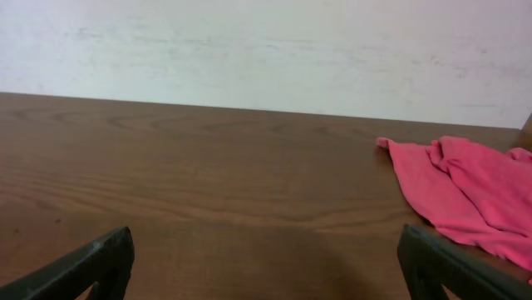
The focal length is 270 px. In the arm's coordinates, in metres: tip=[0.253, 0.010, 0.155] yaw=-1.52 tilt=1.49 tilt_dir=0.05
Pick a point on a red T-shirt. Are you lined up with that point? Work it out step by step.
Red T-shirt: pixel (470, 187)
Spot straight below the gripper: below the picture
Offset right in the picture ≈ 0.309 m
Offset up in the picture ≈ 0.255 m
Picture right, in the arm's axes = (cos(yaw), sin(yaw)) = (cos(-1.52), sin(-1.52)) = (0.051, -0.999)
Picture up, in the arm's axes = (-sin(yaw), cos(yaw)) = (0.999, 0.051)
Move = offset right × picture right + offset up × picture up = 0.309 × (0.051, -0.999) + 0.255 × (0.999, 0.051) = (0.271, -0.296) m
Goal = tip + move = (0.253, 0.010) + (0.271, -0.296) = (0.524, -0.286) m
Length of the move = √(0.271² + (-0.296)²) = 0.401 m
Lined up (within 0.02 m)? 0.401 ≥ 0.02, so no
